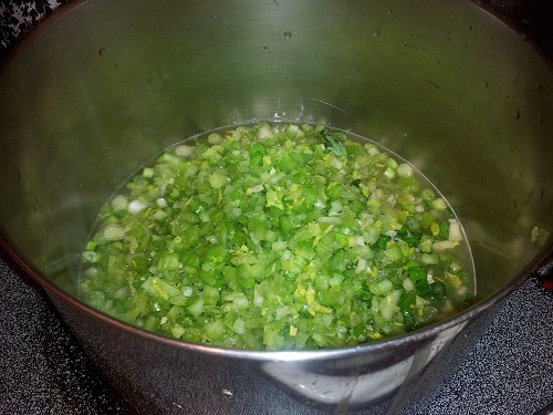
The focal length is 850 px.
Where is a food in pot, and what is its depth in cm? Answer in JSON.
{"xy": [277, 242], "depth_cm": 54.1}
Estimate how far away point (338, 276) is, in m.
0.531
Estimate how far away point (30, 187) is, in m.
0.525
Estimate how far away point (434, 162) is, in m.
0.632
